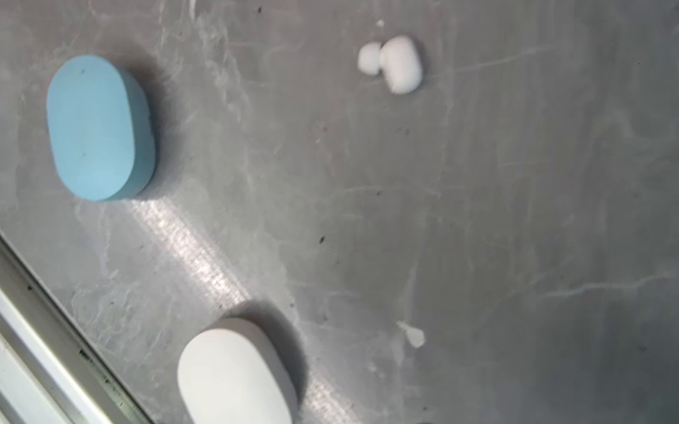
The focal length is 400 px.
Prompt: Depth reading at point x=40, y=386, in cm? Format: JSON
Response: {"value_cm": 20}

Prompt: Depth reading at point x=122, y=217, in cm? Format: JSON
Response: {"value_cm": 19}

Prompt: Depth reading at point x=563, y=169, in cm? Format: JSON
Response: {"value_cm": 18}

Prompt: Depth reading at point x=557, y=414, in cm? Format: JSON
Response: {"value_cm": 18}

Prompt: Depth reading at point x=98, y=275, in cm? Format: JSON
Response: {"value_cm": 19}

